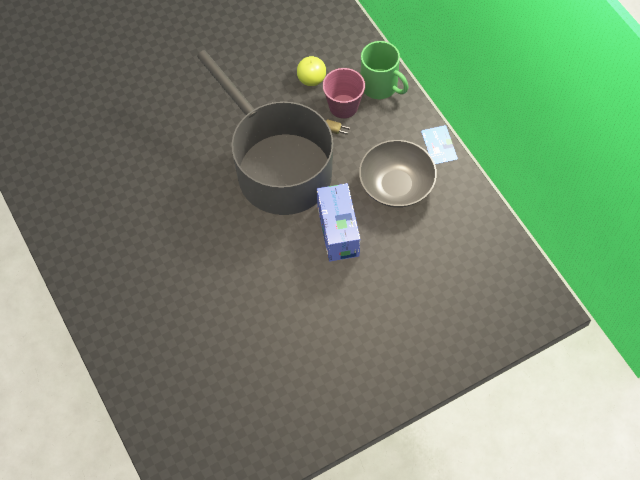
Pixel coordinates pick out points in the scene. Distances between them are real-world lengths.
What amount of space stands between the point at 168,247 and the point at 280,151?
311 millimetres

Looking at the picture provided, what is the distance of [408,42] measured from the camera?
3134 millimetres

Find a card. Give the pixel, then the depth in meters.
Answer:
[439,144], 2.238 meters

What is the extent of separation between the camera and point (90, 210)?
7.144 ft

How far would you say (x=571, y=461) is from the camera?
8.738 feet

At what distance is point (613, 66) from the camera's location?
2197mm

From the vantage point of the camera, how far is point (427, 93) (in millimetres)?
3181

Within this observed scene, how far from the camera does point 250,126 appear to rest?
2177 mm

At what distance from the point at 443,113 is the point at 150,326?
138.8cm

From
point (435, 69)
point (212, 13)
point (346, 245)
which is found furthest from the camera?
point (435, 69)

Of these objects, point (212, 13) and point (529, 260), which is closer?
point (529, 260)

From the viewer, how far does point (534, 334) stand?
203.8 centimetres

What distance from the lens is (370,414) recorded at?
1970 millimetres

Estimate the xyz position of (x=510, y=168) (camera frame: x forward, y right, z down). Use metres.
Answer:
(2.887, 0.512, -0.192)

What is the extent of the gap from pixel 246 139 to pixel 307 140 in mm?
133

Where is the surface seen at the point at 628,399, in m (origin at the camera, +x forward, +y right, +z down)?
(2.736, 0.786, 0.406)

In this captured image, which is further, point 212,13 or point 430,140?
point 212,13

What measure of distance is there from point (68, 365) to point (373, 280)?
1.066 metres

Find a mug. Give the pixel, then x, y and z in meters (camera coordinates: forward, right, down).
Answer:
[381,61], at (2.302, 0.132, -0.383)
